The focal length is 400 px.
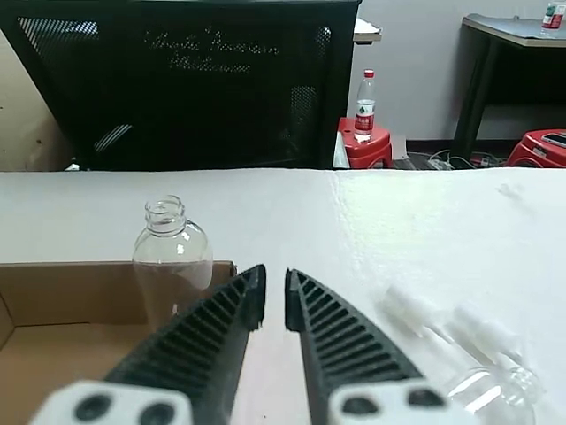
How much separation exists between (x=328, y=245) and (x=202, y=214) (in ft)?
0.51

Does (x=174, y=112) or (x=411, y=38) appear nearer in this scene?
(x=174, y=112)

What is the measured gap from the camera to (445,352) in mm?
306

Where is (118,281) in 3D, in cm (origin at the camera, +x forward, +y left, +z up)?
(30.0, 11.9, -5.5)

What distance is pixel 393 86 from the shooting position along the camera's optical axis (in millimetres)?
1861

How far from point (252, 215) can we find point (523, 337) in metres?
0.29

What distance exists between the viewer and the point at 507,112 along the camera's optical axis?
6.071 ft

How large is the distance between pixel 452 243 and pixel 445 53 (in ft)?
5.34

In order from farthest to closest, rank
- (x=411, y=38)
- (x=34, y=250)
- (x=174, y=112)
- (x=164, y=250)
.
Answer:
1. (x=411, y=38)
2. (x=174, y=112)
3. (x=34, y=250)
4. (x=164, y=250)

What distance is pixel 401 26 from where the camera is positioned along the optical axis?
1.73m

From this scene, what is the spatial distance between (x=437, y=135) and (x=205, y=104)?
1.63 metres

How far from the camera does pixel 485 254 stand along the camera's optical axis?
0.41 m

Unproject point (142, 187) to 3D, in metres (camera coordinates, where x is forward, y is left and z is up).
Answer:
(0.532, 0.180, 0.027)

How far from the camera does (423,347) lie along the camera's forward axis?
12.21 inches

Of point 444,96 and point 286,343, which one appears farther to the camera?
point 444,96

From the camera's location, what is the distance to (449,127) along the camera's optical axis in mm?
1967

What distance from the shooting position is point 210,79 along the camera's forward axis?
2.062 ft

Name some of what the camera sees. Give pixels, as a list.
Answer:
- drink bottle (364, 106)
